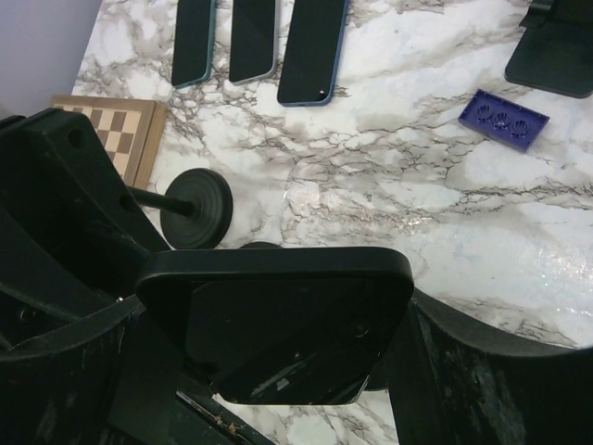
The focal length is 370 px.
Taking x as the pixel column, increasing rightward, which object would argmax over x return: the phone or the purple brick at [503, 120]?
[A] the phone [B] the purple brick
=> B
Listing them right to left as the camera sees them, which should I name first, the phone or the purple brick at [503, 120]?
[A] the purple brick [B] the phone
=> A
